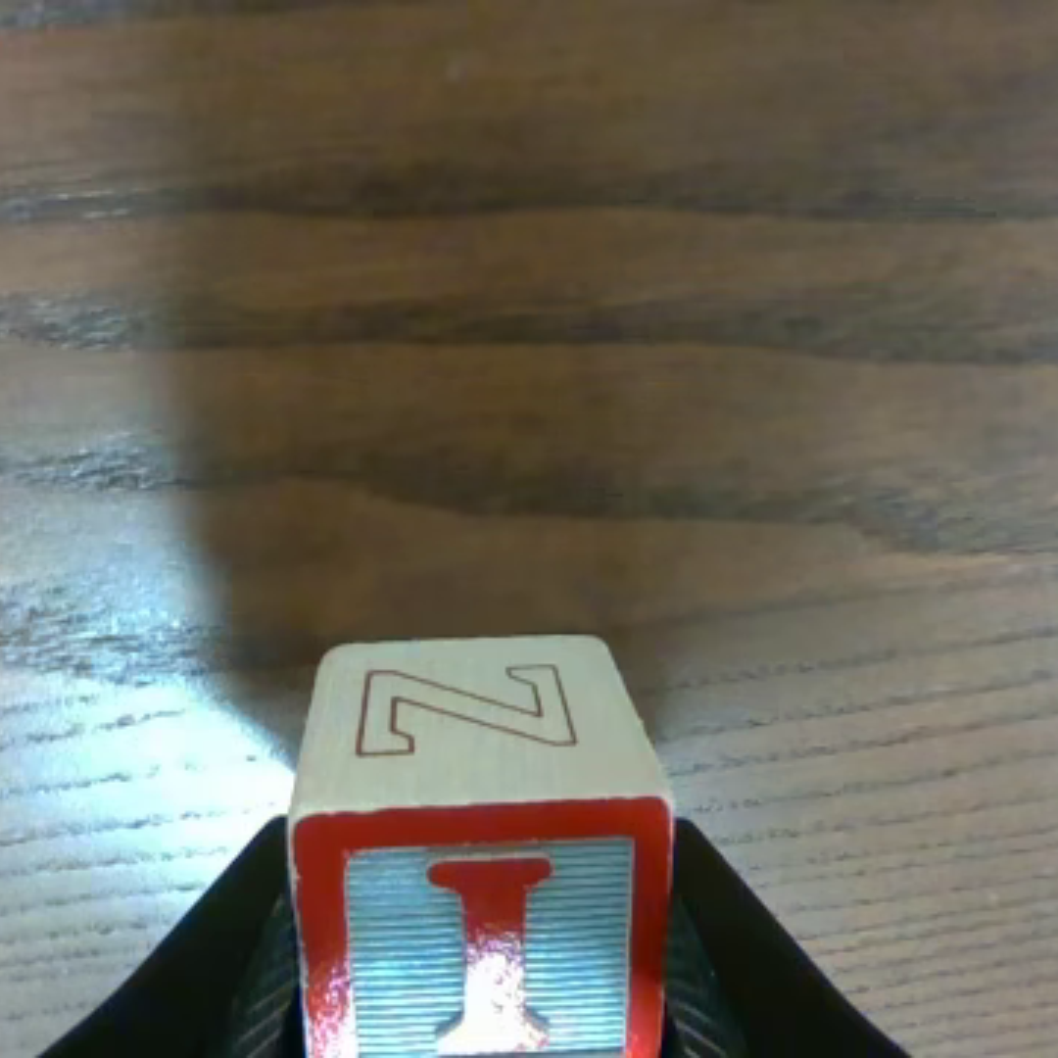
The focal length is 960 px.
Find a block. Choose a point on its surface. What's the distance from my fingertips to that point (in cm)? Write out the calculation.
Where the fingertips would meet: pixel (465, 867), depth ≈ 9.5 cm
Block: pixel (483, 818), depth ≈ 7.3 cm
Ahead = object depth - fingertip depth = 7.3 - 9.5 = -2.2 cm
Right of the fingertips ≈ 0.2 cm
Down from the fingertips ≈ -1.2 cm
Straight-line distance = sqrt(ahead^2 + right^2 + down^2) = sqrt((-2.2)^2 + 0.2^2 + (-1.2)^2) = 2.5 cm
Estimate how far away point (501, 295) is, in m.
0.087
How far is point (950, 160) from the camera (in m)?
0.085
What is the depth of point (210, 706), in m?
0.101
